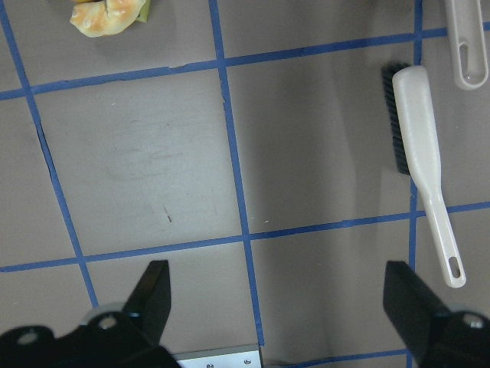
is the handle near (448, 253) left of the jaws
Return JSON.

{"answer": false}

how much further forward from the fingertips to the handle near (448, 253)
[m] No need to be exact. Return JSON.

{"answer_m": 0.27}

